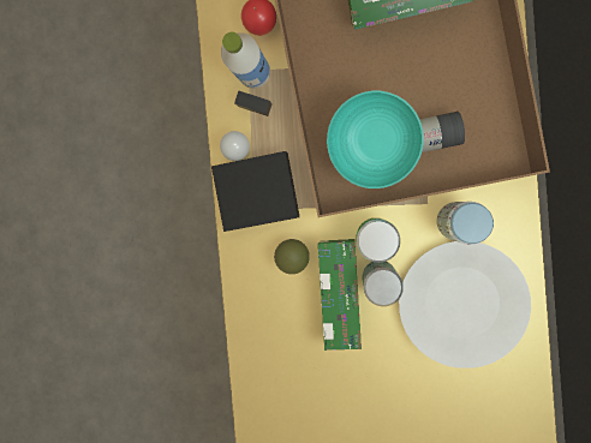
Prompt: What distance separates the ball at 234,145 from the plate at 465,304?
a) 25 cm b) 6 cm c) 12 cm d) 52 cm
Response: d

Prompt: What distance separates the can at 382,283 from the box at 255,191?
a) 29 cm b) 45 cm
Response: a

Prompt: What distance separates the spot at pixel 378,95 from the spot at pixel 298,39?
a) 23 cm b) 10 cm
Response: a

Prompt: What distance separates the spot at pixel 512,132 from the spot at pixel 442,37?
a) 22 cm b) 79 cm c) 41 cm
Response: a

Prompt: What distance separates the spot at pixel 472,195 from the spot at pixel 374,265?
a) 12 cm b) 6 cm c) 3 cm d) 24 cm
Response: d

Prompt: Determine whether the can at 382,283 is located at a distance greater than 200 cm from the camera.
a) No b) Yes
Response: a

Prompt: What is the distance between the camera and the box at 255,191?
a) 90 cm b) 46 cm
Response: a

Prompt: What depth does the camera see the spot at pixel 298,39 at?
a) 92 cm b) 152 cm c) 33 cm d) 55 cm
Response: a

